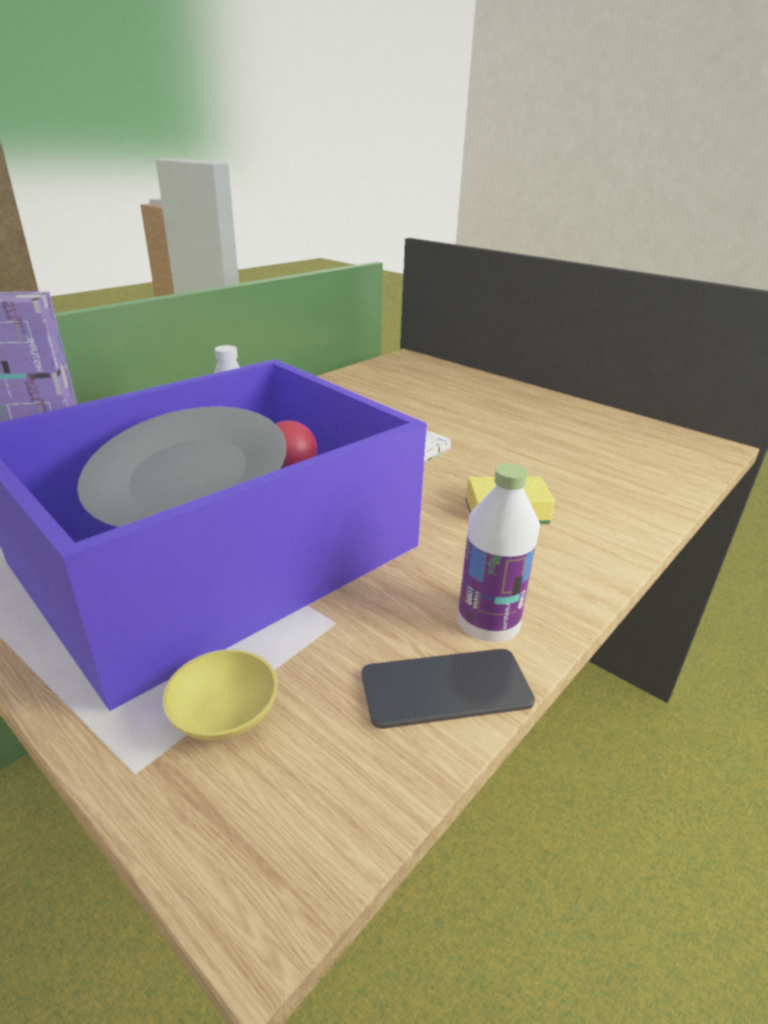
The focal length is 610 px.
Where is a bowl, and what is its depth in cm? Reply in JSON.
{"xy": [220, 694], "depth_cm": 56.5}
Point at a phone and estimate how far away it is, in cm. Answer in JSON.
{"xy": [445, 688], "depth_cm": 57.5}
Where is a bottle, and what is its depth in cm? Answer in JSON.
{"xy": [498, 558], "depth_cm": 58.7}
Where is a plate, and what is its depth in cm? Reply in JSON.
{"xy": [178, 461], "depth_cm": 69.6}
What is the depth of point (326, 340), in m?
1.450
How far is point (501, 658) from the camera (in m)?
0.611
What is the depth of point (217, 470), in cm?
67.8
